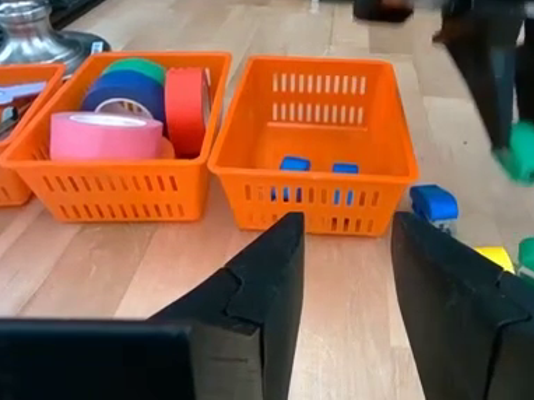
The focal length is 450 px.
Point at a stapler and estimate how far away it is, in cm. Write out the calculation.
Location: (526, 155)
Opposite edges: (511, 123), (531, 182)
Span in pixels = √((531 − 511)² + (182 − 123)²) = 62 px
Actual span ≈ 3.7 cm
Distance = focal length × actual span / span in pixels = 450 × 3.7 / 62 = 26.9 cm
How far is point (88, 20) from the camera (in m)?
0.603
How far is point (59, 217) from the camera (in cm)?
28.7
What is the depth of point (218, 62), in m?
0.377
